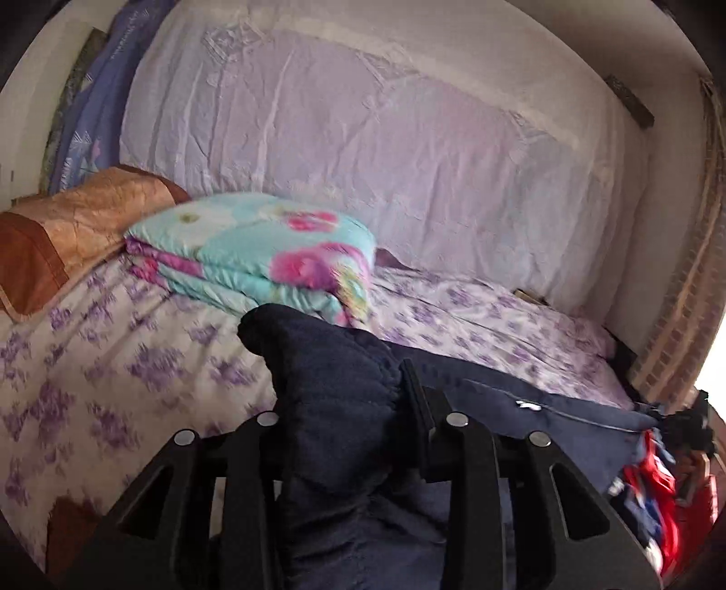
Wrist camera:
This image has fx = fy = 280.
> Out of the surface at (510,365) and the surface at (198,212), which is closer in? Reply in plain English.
The surface at (198,212), by the look of it.
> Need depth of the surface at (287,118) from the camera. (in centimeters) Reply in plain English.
Somewhere near 59.7 centimetres.
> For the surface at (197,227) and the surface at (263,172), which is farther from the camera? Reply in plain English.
I think the surface at (263,172).
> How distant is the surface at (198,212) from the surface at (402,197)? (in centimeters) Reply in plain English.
They're about 51.3 centimetres apart.
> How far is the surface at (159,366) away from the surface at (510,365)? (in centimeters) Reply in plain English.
Looks like 69.9 centimetres.
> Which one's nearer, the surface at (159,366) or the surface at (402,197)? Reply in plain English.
The closer one is the surface at (159,366).
